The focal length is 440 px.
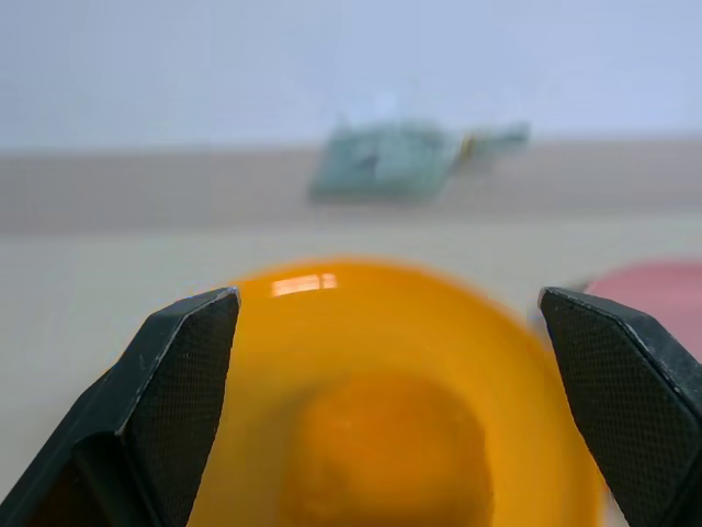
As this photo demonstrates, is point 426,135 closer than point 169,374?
No

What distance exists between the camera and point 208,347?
8.2 centimetres

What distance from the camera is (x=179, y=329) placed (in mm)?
71

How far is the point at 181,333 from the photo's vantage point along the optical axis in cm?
7.1

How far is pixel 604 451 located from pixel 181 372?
75mm

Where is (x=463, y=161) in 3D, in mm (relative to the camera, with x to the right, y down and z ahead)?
(119, -109, 460)

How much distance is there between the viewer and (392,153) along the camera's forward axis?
433 mm

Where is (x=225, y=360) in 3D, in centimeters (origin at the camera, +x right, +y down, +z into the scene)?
(-2.7, 2.0, 9.2)

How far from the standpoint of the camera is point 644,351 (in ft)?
0.218

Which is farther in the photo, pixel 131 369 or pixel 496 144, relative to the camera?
pixel 496 144

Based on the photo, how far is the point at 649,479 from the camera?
65 mm

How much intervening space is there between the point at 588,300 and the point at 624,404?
0.023 metres

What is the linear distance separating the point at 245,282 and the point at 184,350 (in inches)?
7.11

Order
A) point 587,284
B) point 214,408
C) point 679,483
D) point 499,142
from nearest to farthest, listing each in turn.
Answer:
point 679,483
point 214,408
point 587,284
point 499,142

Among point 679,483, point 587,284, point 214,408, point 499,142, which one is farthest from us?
point 499,142

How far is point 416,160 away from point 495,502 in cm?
31.8

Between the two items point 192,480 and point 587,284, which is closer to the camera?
point 192,480

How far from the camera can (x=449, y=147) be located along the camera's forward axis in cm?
43.4

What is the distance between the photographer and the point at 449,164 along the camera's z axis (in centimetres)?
45.2

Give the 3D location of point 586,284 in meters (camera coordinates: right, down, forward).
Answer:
(0.151, 0.013, 0.278)

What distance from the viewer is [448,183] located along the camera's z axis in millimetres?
416

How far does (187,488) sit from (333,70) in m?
0.460

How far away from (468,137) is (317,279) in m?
0.263
